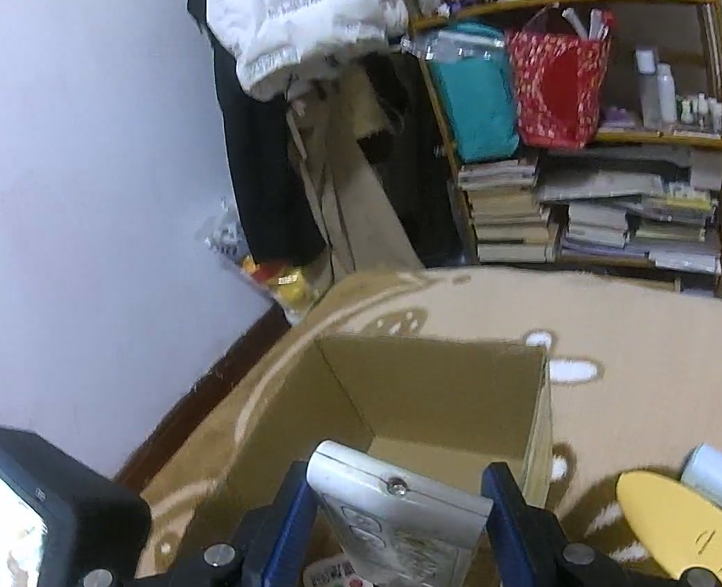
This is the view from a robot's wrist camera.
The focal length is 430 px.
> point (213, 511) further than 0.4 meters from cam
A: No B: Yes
A
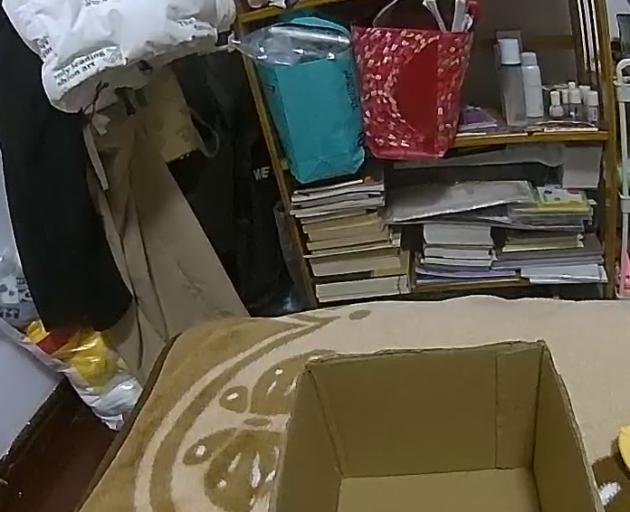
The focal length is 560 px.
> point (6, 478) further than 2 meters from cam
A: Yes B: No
B
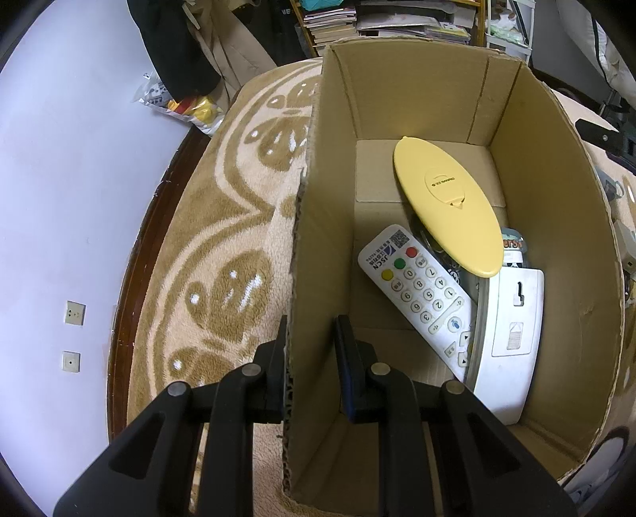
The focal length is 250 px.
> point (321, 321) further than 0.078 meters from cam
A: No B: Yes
B
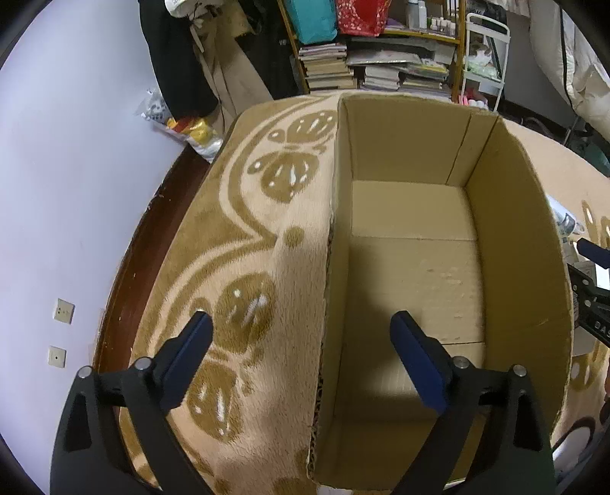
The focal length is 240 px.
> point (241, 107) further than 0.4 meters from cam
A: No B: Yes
B
